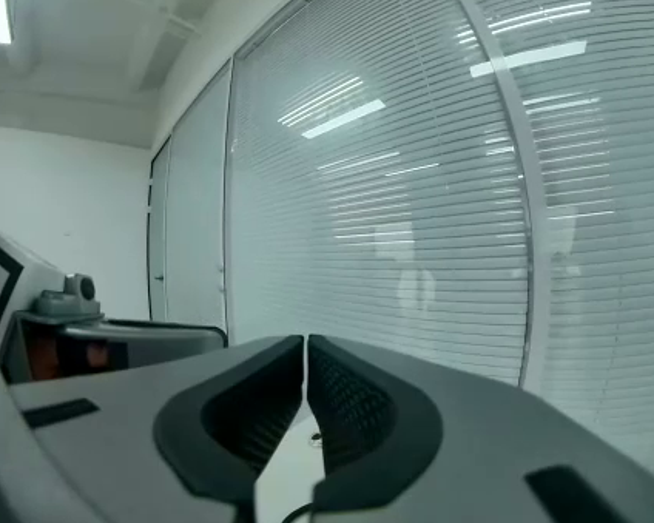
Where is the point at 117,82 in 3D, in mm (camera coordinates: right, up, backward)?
(-2717, 2220, -1792)

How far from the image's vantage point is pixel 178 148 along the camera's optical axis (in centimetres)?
150.7

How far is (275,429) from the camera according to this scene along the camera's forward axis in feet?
0.308

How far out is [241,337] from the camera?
967 millimetres

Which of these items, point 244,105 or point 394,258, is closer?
point 394,258

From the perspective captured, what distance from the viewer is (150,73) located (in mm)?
1884

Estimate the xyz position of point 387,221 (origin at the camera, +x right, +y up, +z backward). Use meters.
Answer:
(0.148, 0.095, -0.547)

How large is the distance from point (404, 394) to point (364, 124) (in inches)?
25.08

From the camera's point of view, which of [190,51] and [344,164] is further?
[190,51]

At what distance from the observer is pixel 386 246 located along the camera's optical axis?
55.5 cm

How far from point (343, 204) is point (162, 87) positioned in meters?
3.399

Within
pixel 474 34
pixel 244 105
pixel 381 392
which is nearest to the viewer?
pixel 381 392

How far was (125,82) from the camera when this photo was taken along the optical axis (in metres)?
1.846

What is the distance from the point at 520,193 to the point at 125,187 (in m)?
3.296

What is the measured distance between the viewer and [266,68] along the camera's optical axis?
0.797 m

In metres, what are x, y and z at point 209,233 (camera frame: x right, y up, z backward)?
(-0.605, 0.131, -1.104)

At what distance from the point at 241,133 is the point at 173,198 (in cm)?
99.9

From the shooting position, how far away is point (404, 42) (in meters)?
0.446

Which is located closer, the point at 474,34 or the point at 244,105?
the point at 474,34

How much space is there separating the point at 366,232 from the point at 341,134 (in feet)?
0.952

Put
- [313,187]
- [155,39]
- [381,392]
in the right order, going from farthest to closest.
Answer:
[155,39] > [313,187] > [381,392]

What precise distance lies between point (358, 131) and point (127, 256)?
2.847 m

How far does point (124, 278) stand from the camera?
2113 mm
